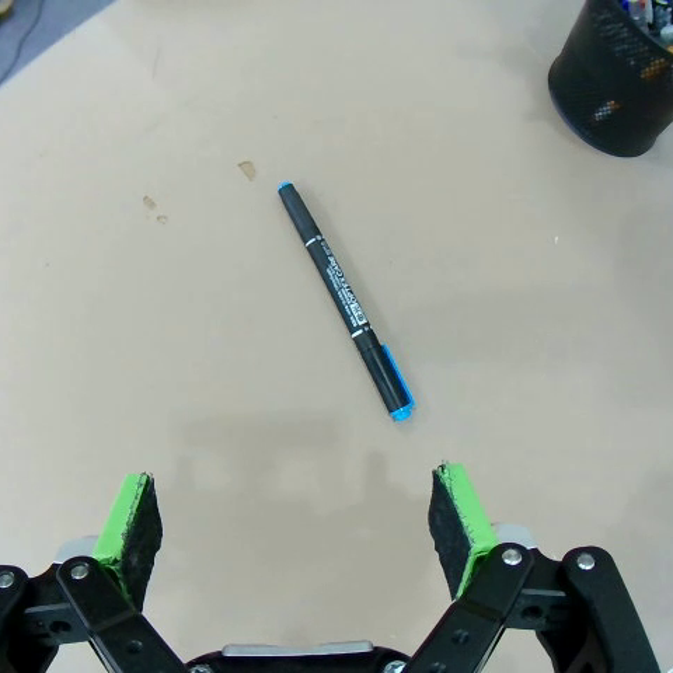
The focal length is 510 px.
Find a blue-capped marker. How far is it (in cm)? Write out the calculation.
Pixel: (379, 361)
Edges: (289, 183), (407, 417)
Size in pixels = sqrt((407 - 289)**2 + (417 - 183)**2) = 262 px
Real size ~ 13.1 cm
Distance from the camera = focal length * real size / size in pixels = 510 * 13.1 / 262 = 25.5 cm
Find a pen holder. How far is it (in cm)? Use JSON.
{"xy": [619, 87], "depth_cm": 18.7}
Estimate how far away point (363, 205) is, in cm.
25.4
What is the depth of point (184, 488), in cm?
25.2
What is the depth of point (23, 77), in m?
0.298
